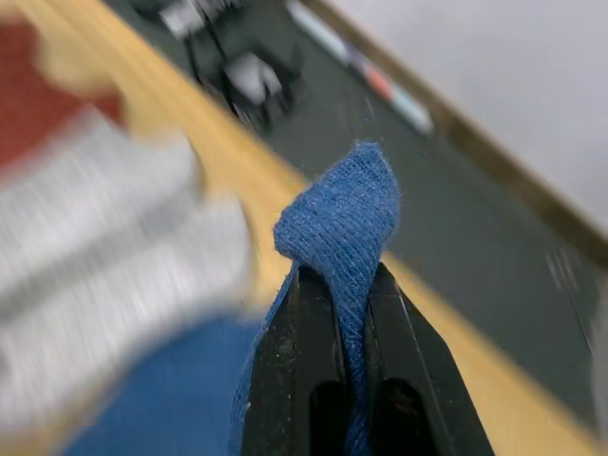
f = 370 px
pixel column 58, row 286 depth (from camera): 21.3 cm.
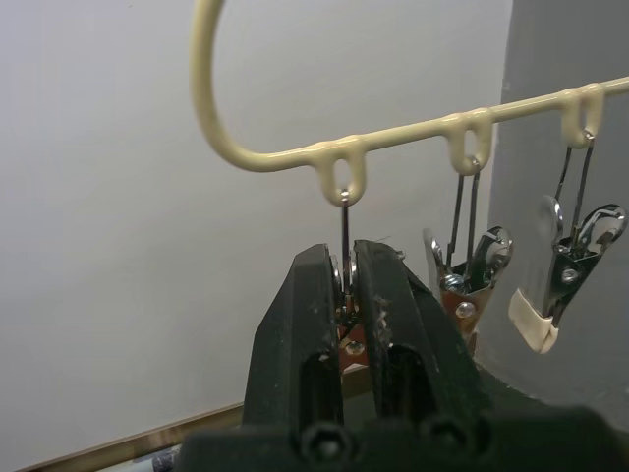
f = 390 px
pixel column 346, row 145 depth (from camera): 10.7 cm.
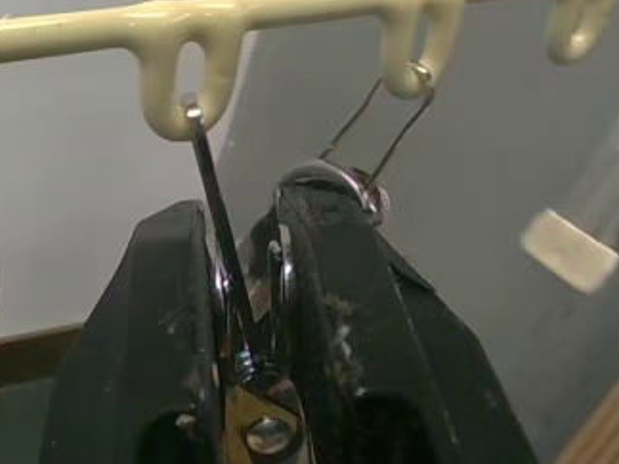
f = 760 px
pixel column 396, row 337 depth (from camera): 7.1 cm.
